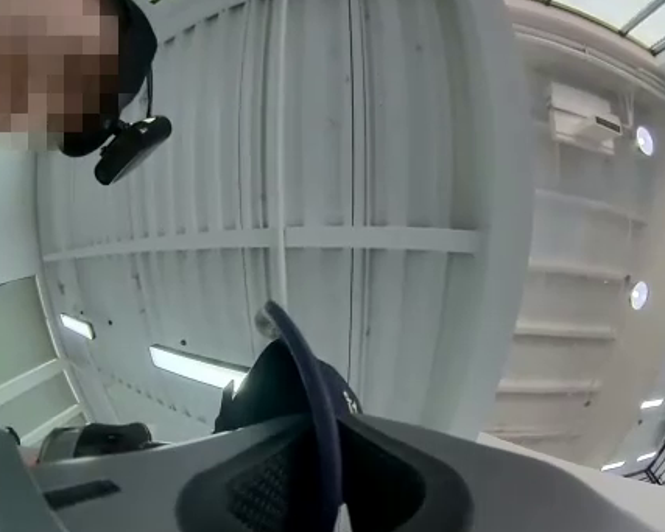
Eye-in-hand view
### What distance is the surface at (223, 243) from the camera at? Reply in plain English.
It's 1.50 m away.

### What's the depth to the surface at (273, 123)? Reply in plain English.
It's 1.37 m away.

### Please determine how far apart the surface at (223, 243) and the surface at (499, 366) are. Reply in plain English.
About 1.83 m apart.

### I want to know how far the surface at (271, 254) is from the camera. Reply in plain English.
About 1.49 m from the camera.

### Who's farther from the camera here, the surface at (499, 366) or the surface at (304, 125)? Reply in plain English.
The surface at (304, 125), it's more distant.

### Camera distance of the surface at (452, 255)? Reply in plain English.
1.29 m.

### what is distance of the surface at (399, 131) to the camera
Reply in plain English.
Somewhere near 1.26 m.

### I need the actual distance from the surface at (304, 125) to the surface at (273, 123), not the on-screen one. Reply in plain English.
Estimated: 0.20 m.

